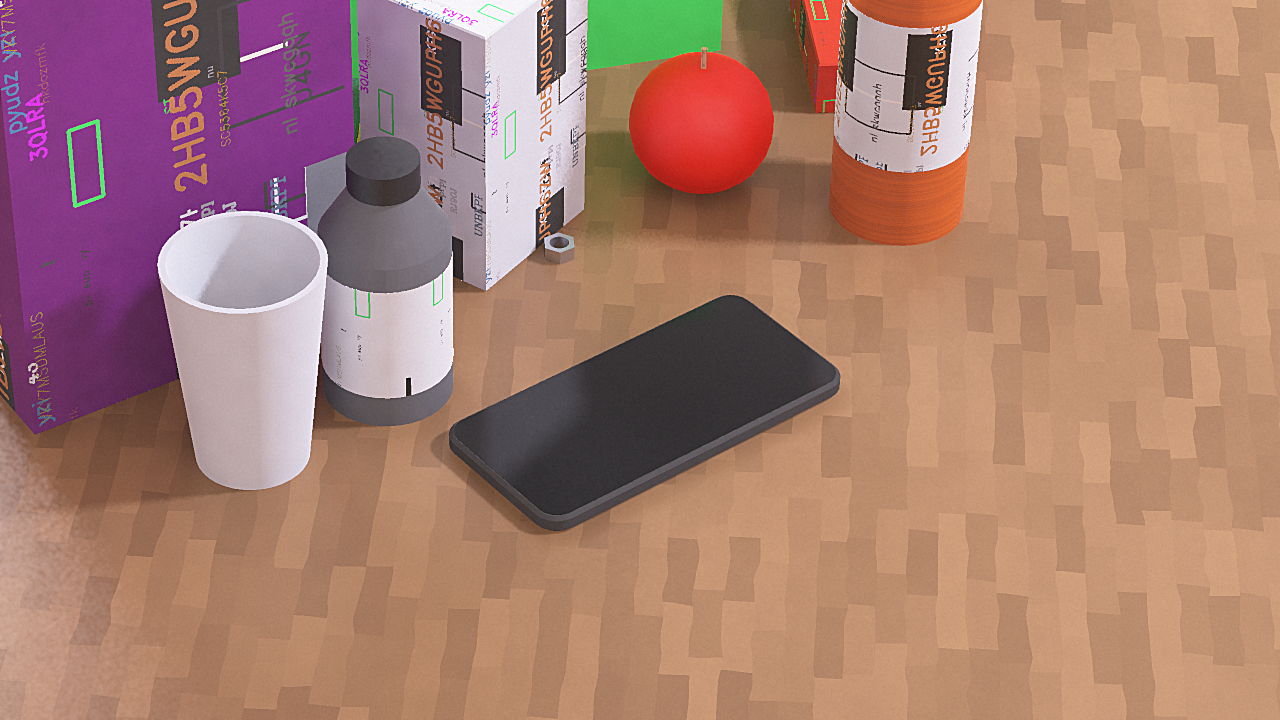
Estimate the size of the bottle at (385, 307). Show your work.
True size ≈ 12.4 cm
Edge pixels: (382, 136), (388, 425)
Size in the image = √((388 - 382)² + (425 - 136)²) = 289 px
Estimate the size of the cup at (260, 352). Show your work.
True size ≈ 11.2 cm
Edge pixels: (232, 212), (286, 481)
Size in the image = √((286 - 232)² + (481 - 212)²) = 274 px
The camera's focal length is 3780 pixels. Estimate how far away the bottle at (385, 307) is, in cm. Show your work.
Distance from the camera = focal length × true size / size in the image = 3780 × 12.4 / 289 = 162.2 cm
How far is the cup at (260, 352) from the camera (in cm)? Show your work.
Distance from the camera = focal length × true size / size in the image = 3780 × 11.2 / 274 = 154.5 cm
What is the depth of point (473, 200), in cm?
161.0
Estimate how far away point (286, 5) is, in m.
1.508
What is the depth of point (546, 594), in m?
1.486
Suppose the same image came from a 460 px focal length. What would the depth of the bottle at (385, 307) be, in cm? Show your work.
Distance from the camera = focal length × true size / size in the image = 460 × 12.4 / 289 = 19.7 cm
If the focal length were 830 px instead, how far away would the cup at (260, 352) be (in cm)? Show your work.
Distance from the camera = focal length × true size / size in the image = 830 × 11.2 / 274 = 33.9 cm
